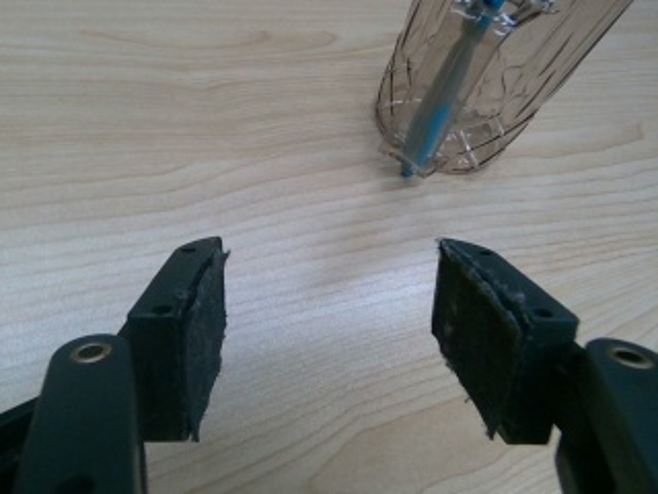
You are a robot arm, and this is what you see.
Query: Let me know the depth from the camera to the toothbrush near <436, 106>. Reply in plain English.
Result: From the viewpoint of this photo, the toothbrush near <436, 106> is 165 mm away.
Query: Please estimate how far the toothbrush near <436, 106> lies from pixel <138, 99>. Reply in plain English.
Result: Pixel <138, 99> lies at a distance from the toothbrush near <436, 106> of about 130 mm.
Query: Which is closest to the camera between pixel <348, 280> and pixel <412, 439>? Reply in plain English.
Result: Between pixel <348, 280> and pixel <412, 439>, the one that comes first in depth is pixel <412, 439>.
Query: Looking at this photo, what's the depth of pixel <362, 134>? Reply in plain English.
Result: Along the camera's viewing axis, pixel <362, 134> is 226 mm out.
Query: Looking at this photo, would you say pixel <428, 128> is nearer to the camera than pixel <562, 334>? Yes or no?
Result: No
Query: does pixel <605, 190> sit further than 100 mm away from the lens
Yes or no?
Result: Yes
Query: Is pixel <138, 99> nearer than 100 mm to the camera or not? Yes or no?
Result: No
